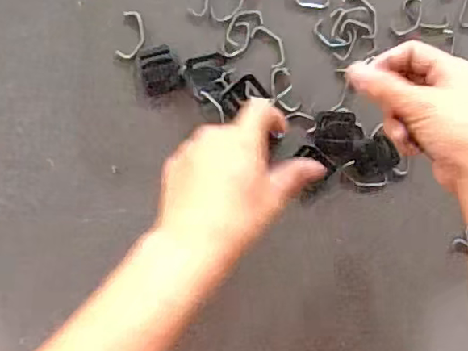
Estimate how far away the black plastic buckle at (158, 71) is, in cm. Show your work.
Opposite edges: (152, 47), (168, 94)
Actual span ≈ 3.6 cm
Span in the image = sqrt((168 - 152)^2 + (94 - 47)^2) = 50 px
Focal length ≈ 590 px
Distance from the camera = focal length * actual span / span in the image = 590 * 3.6 / 50 = 42.5 cm
